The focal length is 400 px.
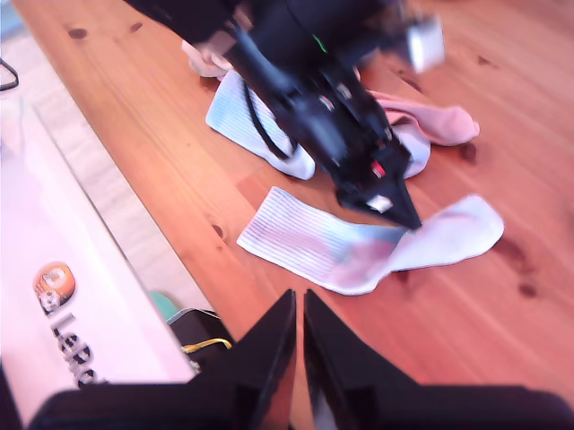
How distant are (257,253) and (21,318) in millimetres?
210

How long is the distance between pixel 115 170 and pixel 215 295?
197 millimetres

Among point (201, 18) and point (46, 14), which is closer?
point (201, 18)

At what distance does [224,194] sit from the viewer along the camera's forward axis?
0.419 m

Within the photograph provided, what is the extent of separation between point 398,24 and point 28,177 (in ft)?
1.312

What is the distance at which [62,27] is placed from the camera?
586mm

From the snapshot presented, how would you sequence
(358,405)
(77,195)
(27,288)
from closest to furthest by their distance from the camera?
1. (358,405)
2. (27,288)
3. (77,195)

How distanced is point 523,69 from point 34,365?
1.861 ft

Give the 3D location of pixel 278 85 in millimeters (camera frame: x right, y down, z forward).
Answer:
(-9, -83, 256)

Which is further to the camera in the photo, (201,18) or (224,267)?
(224,267)

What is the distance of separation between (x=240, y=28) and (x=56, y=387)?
30.0 centimetres

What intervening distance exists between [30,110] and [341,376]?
0.546 meters

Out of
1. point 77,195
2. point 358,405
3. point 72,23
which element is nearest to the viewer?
point 358,405

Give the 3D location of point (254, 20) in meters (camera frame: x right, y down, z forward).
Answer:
(-0.022, -0.112, 0.232)

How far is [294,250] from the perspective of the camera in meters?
0.371

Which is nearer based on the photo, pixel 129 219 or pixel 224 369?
pixel 224 369

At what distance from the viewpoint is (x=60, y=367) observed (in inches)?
12.84

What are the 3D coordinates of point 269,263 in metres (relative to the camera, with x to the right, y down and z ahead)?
(-0.022, 0.043, 0.376)

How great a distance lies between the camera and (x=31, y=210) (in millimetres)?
411

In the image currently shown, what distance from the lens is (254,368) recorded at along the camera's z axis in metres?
0.083

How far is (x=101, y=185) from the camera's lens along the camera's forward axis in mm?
1374

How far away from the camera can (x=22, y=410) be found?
1.025 feet

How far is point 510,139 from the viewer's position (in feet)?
1.369
